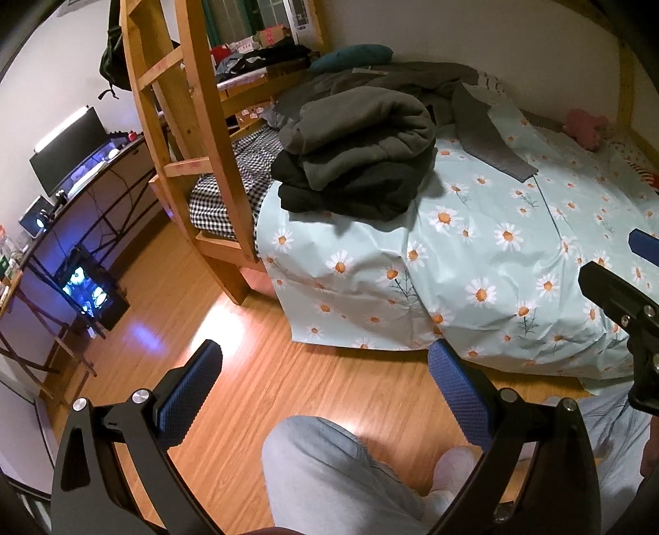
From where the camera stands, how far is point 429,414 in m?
0.617

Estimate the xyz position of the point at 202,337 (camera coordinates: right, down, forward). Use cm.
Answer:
(-51.6, 25.1, 93.9)

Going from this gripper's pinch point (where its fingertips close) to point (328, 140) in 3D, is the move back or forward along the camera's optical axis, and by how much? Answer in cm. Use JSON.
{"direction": "forward", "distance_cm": 21.3}

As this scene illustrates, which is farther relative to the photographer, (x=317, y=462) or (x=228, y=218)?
(x=228, y=218)

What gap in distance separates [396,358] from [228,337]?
24.50 inches

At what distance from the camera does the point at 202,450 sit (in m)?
0.628

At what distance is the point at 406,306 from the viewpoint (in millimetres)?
483

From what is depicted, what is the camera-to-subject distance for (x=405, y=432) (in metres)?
0.601

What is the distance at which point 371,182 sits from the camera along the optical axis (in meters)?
0.379

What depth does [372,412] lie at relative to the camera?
0.659m

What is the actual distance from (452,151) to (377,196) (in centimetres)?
38.4

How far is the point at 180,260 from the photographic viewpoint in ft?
4.264

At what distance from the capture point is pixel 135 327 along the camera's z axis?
1036 millimetres

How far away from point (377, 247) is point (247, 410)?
0.659 meters

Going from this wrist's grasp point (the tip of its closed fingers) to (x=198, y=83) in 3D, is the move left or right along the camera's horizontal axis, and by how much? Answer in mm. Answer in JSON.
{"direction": "left", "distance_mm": 231}

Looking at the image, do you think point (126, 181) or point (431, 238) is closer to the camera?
point (431, 238)

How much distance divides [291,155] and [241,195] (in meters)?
0.143

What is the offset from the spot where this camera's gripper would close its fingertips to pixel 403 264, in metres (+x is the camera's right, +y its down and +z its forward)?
(0.134, -0.055, 0.300)

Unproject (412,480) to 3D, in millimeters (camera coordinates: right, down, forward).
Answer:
(234, 562, 504)

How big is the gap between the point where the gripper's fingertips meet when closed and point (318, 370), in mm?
696

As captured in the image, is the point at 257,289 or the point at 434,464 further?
the point at 257,289

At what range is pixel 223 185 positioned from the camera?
46.7cm

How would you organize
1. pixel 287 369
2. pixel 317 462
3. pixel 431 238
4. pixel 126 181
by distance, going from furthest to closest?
pixel 126 181, pixel 287 369, pixel 431 238, pixel 317 462

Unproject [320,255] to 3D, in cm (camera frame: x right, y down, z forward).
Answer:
(-1.3, -4.0, 49.8)

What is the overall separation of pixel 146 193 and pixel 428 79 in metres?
1.912

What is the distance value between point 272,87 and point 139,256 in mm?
1405

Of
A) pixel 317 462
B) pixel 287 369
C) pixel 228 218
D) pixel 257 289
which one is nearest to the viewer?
pixel 317 462
